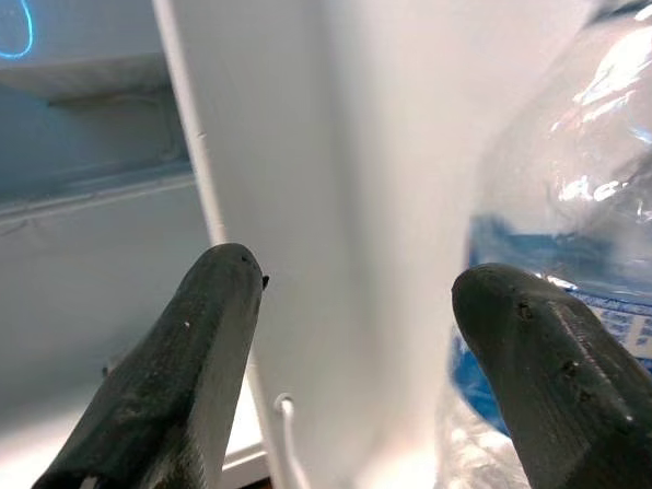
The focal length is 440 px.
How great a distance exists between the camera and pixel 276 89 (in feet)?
0.601

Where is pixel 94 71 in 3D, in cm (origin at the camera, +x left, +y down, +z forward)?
(17.6, -13.2, 33.5)

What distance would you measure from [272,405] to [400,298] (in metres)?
0.076

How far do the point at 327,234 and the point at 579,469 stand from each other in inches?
5.93

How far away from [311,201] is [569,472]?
150mm

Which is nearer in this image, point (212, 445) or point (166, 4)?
point (212, 445)

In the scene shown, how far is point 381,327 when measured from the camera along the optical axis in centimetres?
21.6

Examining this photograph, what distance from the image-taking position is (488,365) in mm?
86

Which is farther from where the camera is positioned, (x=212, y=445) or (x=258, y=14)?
(x=258, y=14)

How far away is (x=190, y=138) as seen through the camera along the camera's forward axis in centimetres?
16.4

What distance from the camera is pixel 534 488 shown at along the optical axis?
7.2 cm

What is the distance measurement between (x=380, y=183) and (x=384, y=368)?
91 millimetres

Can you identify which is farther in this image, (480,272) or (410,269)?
(410,269)

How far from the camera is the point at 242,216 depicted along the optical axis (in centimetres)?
17.9

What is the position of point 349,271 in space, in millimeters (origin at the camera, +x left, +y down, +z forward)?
(-11, 13, 209)

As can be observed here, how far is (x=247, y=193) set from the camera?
180 mm

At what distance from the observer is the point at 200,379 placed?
0.199 ft

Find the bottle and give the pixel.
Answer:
[592, 200]
